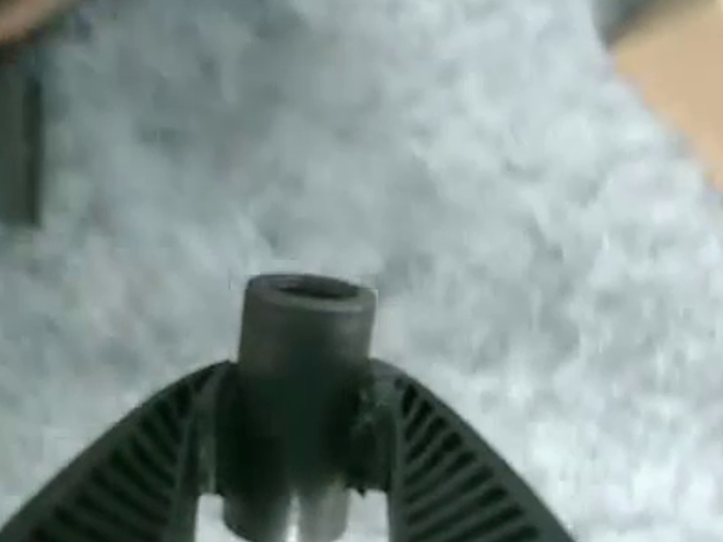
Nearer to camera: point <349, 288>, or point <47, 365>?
Point <349, 288>
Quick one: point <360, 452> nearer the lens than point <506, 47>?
Yes
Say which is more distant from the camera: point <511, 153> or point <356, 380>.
Point <511, 153>
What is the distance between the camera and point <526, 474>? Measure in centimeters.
20.3 centimetres
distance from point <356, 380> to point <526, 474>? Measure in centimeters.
10.0 centimetres
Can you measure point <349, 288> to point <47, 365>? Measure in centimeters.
9.5 centimetres
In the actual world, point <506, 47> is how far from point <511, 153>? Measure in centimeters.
2.6 centimetres
